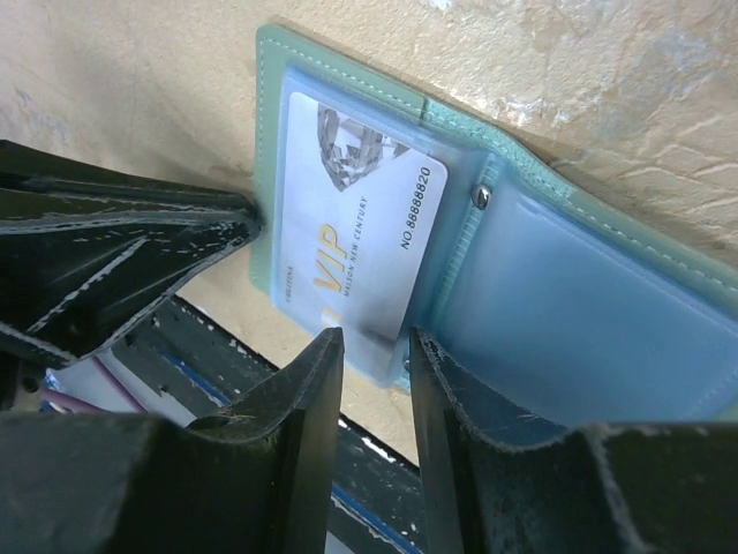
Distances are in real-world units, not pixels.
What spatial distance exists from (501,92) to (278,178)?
0.255 ft

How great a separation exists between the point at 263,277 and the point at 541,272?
0.412 ft

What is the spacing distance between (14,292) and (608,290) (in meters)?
0.172

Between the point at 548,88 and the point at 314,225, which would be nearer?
the point at 548,88

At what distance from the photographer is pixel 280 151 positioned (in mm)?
143

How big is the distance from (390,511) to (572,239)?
0.184m

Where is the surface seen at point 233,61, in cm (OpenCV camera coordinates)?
(-4.7, -7.3, 14.7)

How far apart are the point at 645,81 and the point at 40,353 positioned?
18.8 centimetres

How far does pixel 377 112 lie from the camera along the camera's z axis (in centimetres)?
11.5

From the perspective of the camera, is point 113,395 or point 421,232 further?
point 113,395

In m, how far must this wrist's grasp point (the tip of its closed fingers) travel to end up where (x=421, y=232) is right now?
0.045

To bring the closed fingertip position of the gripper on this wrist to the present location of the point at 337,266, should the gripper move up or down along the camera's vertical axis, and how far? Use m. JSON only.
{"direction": "up", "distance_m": 0.024}

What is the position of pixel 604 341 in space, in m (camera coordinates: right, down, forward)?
(0.052, 0.013, 0.104)

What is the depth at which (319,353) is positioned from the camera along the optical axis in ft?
0.380

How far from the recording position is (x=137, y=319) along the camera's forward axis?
0.164 m

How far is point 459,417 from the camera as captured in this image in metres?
0.077

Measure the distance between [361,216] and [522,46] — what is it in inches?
2.30

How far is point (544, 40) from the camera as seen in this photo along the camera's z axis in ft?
0.305

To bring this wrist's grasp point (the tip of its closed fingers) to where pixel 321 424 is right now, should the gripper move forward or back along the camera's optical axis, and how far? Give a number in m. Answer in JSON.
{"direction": "back", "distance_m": 0.056}

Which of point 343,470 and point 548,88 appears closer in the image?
point 548,88

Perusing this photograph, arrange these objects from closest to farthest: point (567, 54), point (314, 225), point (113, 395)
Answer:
point (567, 54) < point (314, 225) < point (113, 395)

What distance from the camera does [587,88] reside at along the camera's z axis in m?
0.093

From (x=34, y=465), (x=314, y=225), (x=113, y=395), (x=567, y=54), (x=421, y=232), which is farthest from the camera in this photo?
(x=113, y=395)

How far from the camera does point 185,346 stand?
11.25 inches

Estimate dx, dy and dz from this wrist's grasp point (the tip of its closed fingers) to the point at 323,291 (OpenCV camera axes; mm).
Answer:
(-17, -15, 7)

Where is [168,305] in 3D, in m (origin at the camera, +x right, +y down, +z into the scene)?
(-0.125, 0.013, 0.269)

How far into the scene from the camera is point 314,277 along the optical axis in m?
0.156
